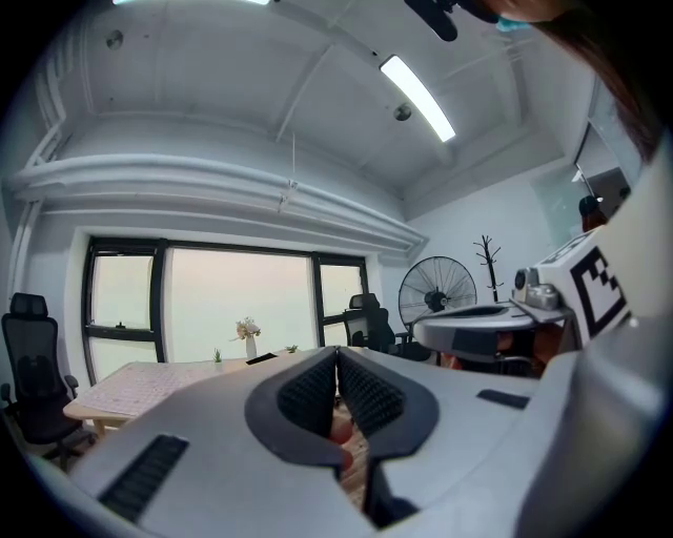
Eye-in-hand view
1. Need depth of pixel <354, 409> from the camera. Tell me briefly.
Approximately 0.08 m.
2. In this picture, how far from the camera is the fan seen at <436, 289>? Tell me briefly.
Roughly 1.28 m.
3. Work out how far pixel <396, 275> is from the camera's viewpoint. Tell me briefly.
2.66 m, roughly.
